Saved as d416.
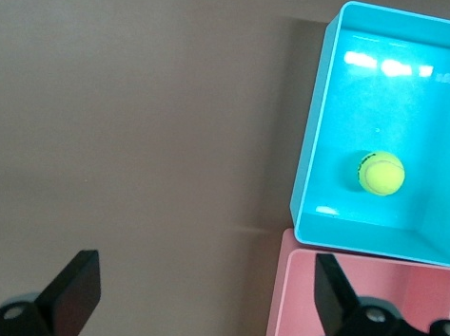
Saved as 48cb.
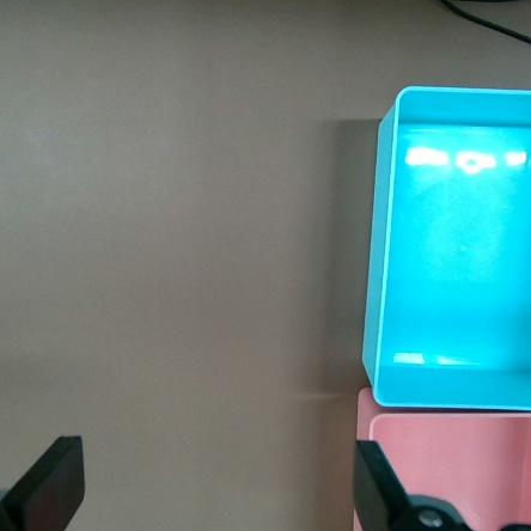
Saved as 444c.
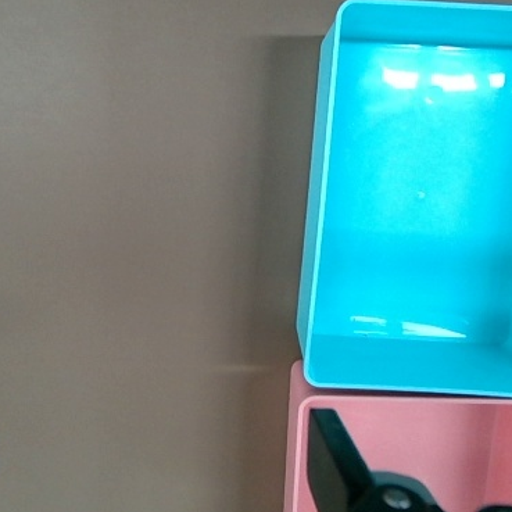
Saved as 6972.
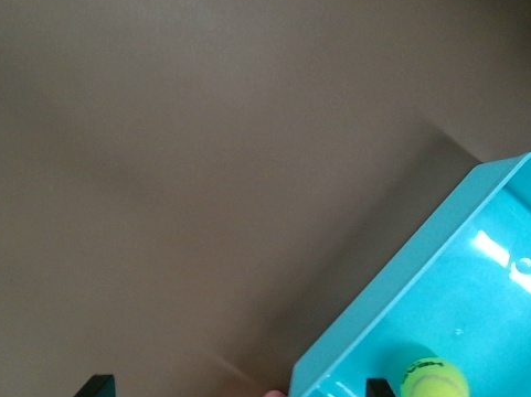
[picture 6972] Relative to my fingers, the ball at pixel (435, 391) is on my right.
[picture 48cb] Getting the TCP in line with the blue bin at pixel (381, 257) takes 14.6 centimetres right and 4.8 centimetres up.
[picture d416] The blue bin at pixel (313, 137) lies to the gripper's right.
